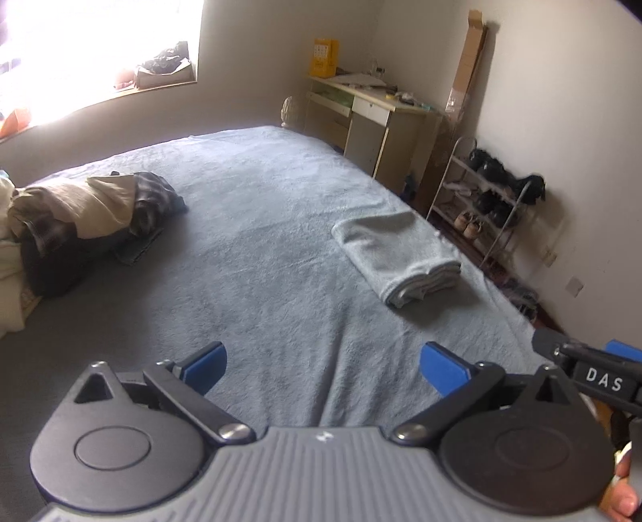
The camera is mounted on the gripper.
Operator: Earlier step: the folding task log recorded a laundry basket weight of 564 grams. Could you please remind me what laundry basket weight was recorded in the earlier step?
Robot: The recorded laundry basket weight was 564 grams.
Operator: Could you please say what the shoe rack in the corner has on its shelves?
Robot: There are several shoes on the shelves of the rack.
Operator: Checking: how far is the blue-grey bed cover seen at (257, 225) from my camera right now? Reply in plain English.
Robot: Approximately 28.9 inches.
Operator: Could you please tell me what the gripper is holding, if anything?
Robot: Nothing
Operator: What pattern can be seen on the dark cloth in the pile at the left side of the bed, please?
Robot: A plaid or checked pattern
